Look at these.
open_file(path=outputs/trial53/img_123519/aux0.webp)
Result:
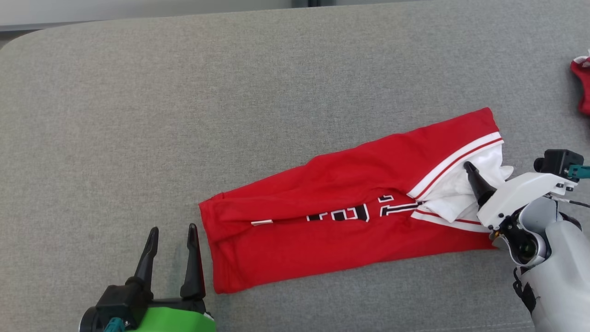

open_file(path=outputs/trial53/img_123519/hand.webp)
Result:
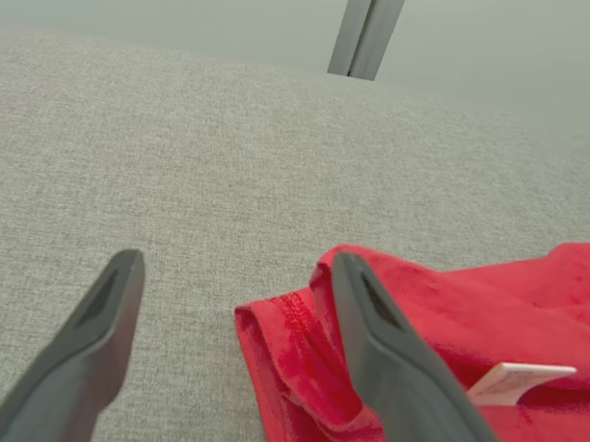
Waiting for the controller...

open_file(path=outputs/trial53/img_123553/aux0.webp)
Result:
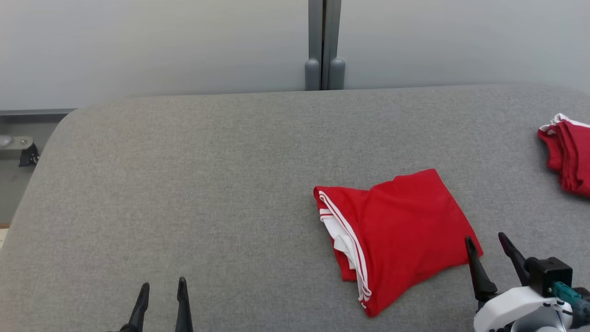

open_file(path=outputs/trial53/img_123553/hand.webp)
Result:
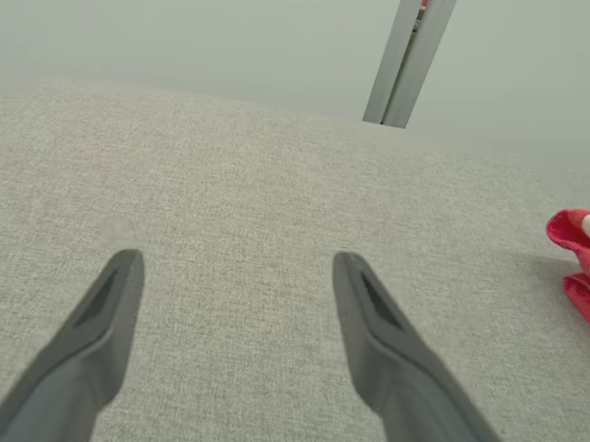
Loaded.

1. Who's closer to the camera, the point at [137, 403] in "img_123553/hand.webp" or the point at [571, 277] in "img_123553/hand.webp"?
the point at [137, 403] in "img_123553/hand.webp"
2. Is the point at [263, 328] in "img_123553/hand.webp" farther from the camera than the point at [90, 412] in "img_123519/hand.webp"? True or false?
true
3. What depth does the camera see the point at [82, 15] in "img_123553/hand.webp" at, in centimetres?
about 71.2 cm
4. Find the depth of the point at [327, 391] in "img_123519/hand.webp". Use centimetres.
about 15.2 cm
